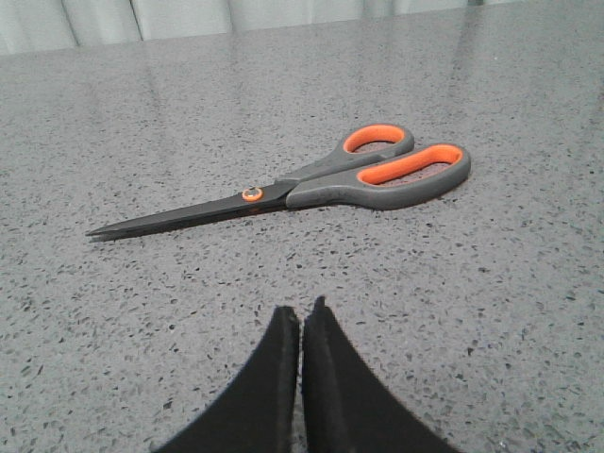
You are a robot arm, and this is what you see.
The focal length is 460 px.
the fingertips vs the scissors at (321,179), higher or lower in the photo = Lower
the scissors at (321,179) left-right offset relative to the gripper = Right by 1.2 cm
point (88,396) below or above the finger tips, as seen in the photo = Below
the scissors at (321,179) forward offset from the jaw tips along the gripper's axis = 13.2 cm
